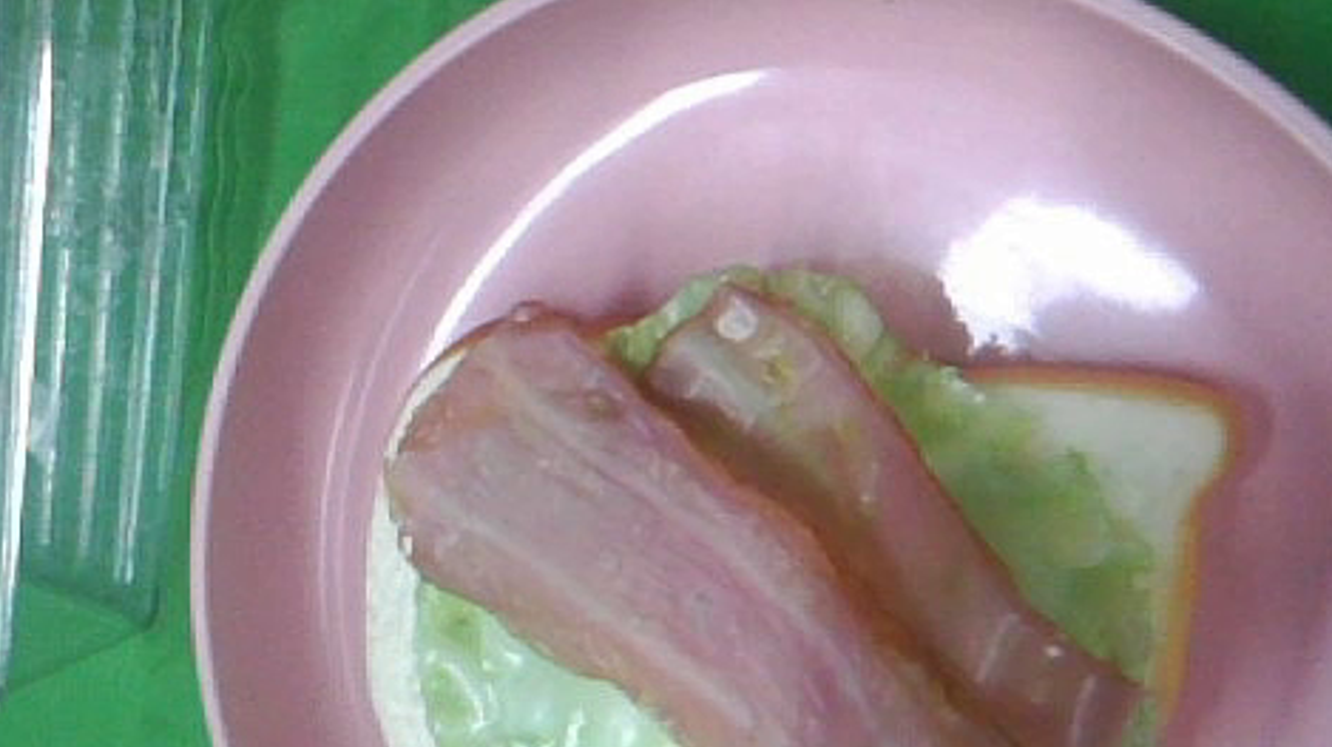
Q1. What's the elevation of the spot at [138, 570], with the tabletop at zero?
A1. Its height is 0 cm.

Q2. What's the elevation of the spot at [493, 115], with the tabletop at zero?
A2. It's 2 cm up.

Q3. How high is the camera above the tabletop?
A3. It's 22 cm up.

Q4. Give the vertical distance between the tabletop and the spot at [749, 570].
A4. It's 5 cm up.

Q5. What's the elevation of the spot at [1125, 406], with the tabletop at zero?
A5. It's 2 cm up.

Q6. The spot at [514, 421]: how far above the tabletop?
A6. Its height is 3 cm.

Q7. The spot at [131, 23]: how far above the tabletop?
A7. It's 0 cm up.

